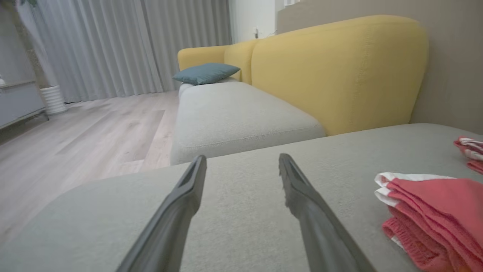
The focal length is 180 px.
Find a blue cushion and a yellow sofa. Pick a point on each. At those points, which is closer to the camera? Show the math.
Blue cushion: pixel (206, 72), depth ≈ 159.2 cm
Yellow sofa: pixel (339, 68), depth ≈ 61.6 cm
Compare the depths: 61.6 < 159.2
Closer: yellow sofa
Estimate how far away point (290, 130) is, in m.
0.635
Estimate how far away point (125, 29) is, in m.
2.882
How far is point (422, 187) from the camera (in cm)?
19.4
